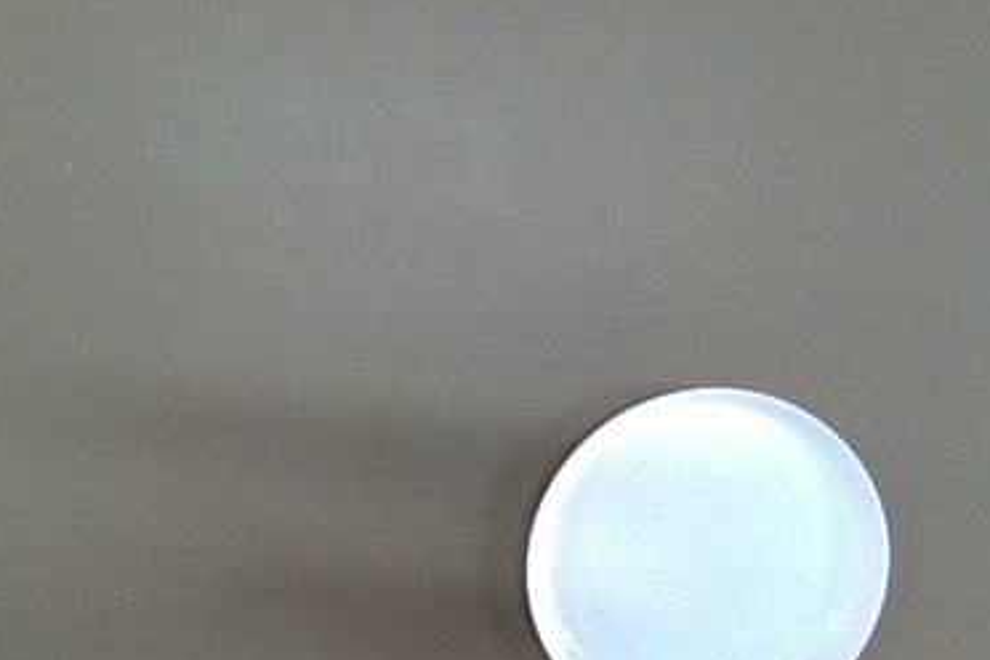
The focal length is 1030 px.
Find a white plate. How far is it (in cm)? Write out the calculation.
Location: (711, 549)
Edge pixels: (528, 564), (887, 564)
Size in pixels = 887 - 528 = 359 px
Real size ~ 18.6 cm
Depth = focal length * real size / size in pixels = 1030 * 18.6 / 359 = 53.4 cm
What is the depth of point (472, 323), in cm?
52.5
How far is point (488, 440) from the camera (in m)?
0.53
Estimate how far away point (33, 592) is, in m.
0.54
